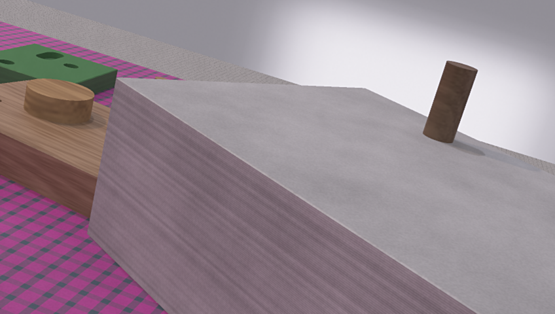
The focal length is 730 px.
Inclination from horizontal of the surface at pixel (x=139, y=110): 90°
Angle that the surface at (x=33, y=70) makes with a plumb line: 90°
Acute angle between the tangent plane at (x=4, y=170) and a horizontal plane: 90°
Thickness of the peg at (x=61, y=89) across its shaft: 3.3 centimetres
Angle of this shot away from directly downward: 72°
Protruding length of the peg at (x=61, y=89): 1.2 centimetres
